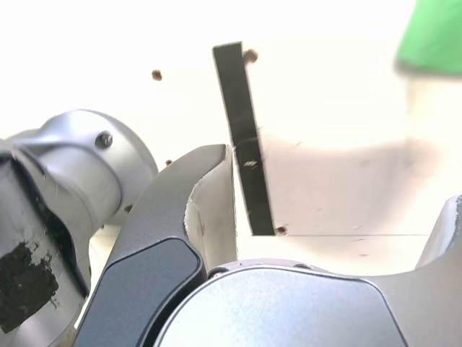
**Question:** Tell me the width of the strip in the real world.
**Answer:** 18 millimeters.

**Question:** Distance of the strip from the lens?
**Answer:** 196 millimeters.

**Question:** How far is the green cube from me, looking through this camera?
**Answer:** 146 millimeters.

